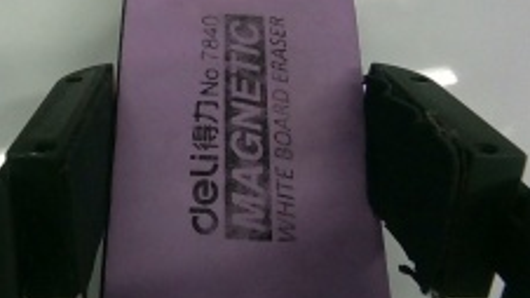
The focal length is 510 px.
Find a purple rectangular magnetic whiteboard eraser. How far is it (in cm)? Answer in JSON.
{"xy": [245, 285], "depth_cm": 7.8}
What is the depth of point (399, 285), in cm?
11.7
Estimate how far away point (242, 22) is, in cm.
9.7
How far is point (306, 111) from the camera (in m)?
0.09
